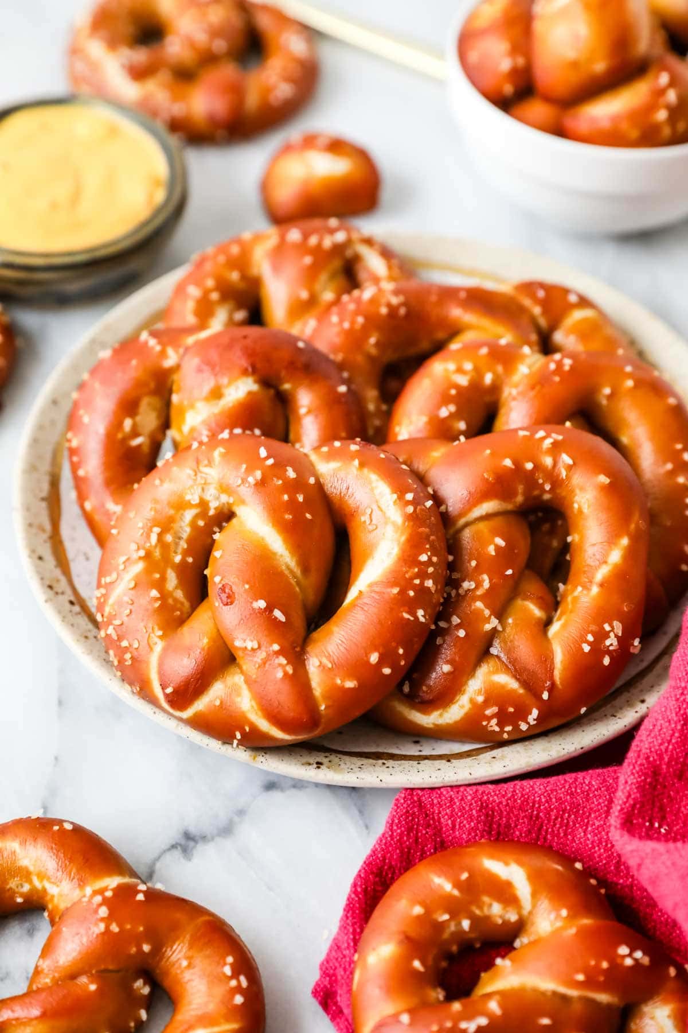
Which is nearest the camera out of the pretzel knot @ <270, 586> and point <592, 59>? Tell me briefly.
That's the pretzel knot @ <270, 586>.
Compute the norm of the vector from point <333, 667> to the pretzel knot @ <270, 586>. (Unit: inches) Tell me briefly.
The distance is about 1.4 inches.
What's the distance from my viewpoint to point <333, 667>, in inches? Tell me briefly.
Roughly 22.1 inches.
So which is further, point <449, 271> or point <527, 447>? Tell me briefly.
Point <449, 271> lies farther out.
